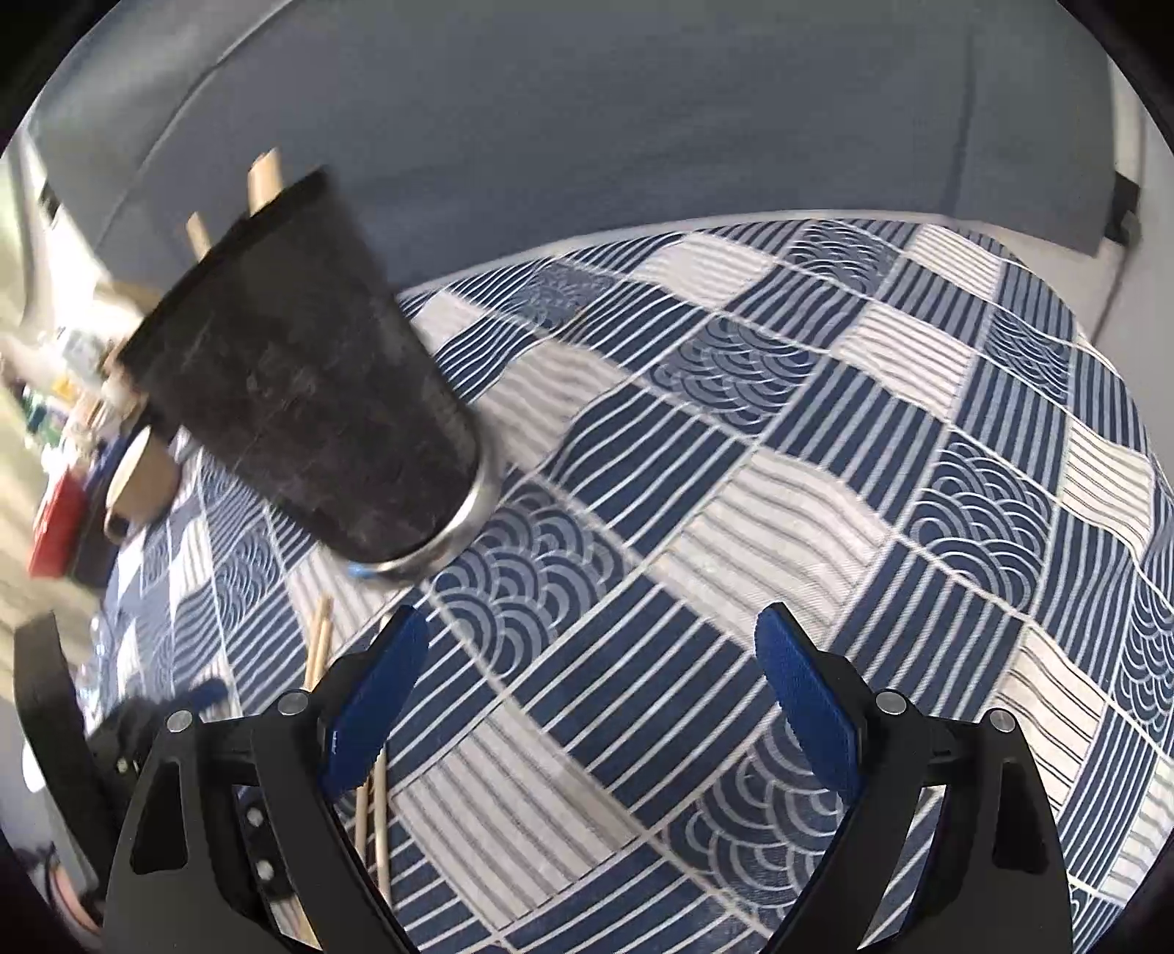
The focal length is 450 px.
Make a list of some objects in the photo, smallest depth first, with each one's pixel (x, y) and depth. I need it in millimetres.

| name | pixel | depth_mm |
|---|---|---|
| black cup | [287, 352] | 110 |
| wooden chopstick | [265, 180] | 121 |

